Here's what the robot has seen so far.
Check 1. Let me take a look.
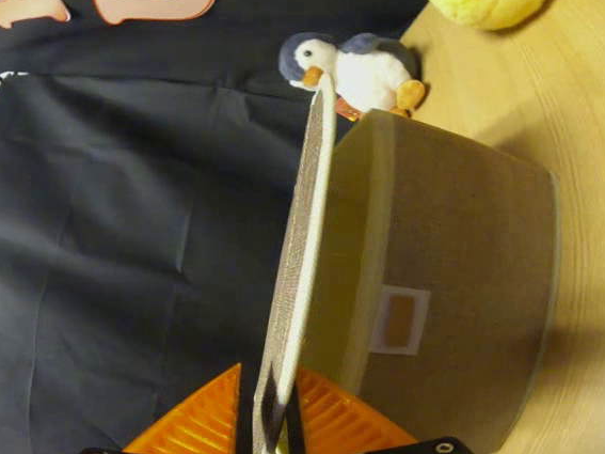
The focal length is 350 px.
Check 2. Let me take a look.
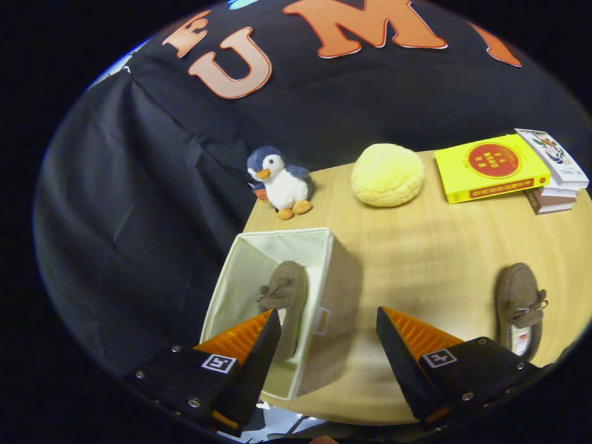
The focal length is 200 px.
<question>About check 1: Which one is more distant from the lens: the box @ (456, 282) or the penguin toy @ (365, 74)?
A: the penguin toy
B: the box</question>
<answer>A: the penguin toy</answer>
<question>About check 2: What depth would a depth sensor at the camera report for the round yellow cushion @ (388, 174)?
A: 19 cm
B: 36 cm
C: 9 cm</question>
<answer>B: 36 cm</answer>
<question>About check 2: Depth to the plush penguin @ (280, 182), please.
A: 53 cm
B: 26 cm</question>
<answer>A: 53 cm</answer>
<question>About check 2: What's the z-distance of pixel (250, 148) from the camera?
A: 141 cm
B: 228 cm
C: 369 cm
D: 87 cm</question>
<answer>D: 87 cm</answer>
